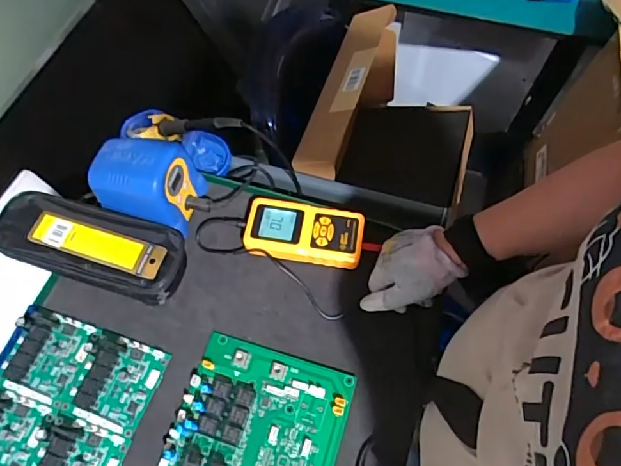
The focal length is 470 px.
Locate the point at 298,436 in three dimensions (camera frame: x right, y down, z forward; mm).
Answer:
(-13, 210, 489)

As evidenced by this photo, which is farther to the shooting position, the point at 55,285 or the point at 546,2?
the point at 546,2

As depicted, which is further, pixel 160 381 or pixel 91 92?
pixel 91 92

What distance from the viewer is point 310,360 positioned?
0.527 metres

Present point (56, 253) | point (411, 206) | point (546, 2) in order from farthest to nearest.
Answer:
point (546, 2) > point (411, 206) > point (56, 253)

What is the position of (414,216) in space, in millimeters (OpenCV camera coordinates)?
(142, -23, 651)

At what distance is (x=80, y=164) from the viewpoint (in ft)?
4.018

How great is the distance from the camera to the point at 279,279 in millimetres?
569

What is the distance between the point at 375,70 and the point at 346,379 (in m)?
0.646

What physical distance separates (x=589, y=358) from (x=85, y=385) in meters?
0.483

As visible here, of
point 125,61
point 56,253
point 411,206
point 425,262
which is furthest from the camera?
point 125,61

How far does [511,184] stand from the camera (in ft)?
3.656

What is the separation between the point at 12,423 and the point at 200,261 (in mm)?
265

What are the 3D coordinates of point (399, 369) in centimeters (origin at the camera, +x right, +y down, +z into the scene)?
(12.2, 18.8, 65.3)

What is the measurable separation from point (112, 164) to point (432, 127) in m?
0.672

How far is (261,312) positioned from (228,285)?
57 millimetres

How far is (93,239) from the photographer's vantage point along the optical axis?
55.9 cm

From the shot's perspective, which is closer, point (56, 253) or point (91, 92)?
point (56, 253)

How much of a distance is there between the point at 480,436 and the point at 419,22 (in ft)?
3.261

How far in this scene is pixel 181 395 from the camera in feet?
1.698

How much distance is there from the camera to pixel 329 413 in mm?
497

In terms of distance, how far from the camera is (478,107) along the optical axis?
1.163m

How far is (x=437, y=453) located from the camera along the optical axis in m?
0.391
